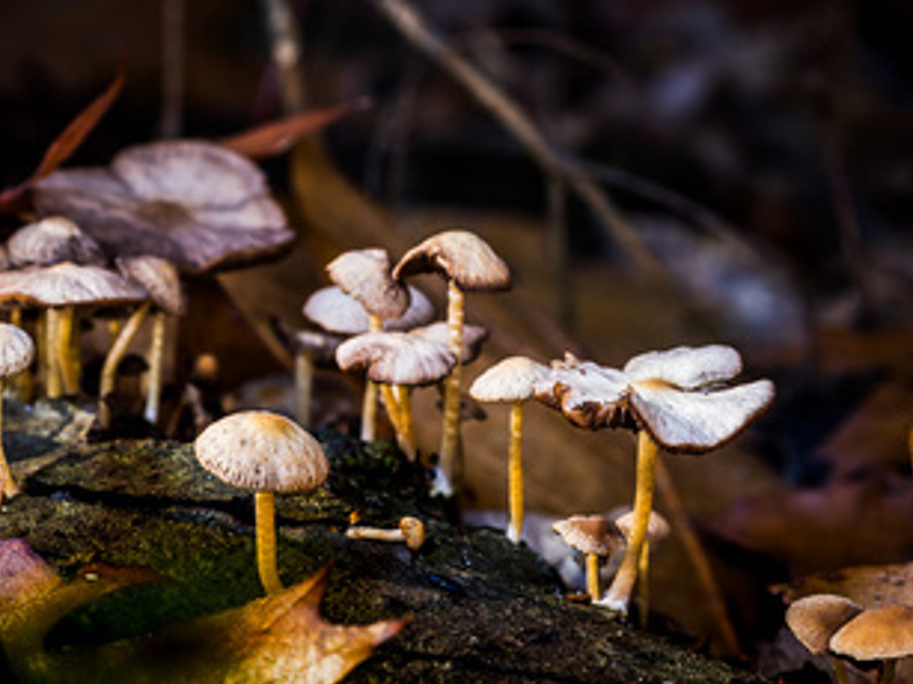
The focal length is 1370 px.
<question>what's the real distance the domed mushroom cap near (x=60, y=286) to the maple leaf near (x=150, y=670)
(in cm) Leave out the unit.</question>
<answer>7.4</answer>
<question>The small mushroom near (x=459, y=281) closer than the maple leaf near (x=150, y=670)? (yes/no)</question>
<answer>No</answer>
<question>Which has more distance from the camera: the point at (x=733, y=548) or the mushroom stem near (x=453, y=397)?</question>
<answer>point at (x=733, y=548)</answer>
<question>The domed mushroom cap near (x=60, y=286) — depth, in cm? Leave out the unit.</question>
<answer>21.6</answer>
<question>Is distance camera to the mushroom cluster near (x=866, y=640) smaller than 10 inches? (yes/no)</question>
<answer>Yes</answer>
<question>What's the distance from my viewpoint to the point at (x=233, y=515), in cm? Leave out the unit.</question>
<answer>21.4</answer>
